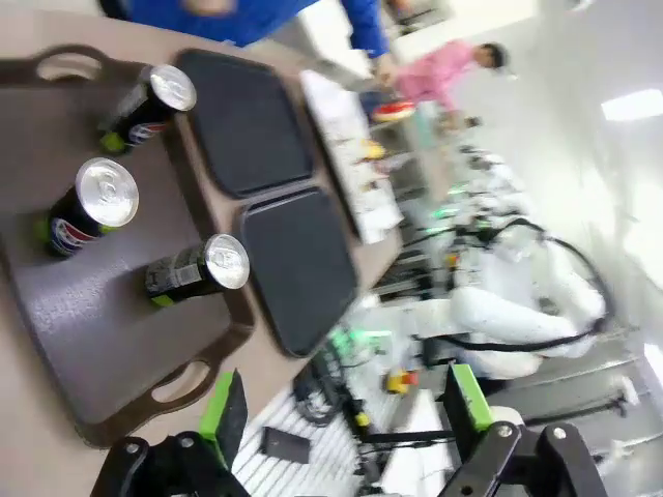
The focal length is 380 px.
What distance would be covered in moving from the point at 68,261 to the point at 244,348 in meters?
0.27

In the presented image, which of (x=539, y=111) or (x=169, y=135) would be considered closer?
(x=169, y=135)

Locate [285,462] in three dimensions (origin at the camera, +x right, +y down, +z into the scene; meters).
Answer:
(-0.096, 0.434, 0.696)

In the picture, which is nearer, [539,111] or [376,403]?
[376,403]

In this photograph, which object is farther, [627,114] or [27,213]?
[627,114]

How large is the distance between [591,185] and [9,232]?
15.492ft

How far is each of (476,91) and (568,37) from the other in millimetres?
1311

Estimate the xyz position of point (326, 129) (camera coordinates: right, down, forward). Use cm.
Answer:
(-1.0, -27.6, 80.8)

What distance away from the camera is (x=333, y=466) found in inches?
33.16

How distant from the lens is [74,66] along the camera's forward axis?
1.081 feet

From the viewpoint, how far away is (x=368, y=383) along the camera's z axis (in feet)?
3.64

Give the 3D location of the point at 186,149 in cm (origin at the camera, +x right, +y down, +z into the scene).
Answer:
(-18.6, -13.4, 44.8)

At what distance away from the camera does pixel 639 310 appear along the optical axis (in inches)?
125.17

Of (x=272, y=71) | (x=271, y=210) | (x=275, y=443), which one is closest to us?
(x=271, y=210)

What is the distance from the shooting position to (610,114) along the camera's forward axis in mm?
2900

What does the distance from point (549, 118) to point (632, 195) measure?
128.6 cm

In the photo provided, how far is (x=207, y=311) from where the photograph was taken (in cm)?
45.1

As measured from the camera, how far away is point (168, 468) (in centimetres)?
10.8

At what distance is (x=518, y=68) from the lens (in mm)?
3541

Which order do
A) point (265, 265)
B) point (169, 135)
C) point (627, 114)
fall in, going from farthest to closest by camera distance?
point (627, 114) → point (265, 265) → point (169, 135)

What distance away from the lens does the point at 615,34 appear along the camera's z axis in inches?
91.16

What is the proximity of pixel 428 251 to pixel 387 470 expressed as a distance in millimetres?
2237

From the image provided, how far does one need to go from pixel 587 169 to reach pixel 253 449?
4.42 m
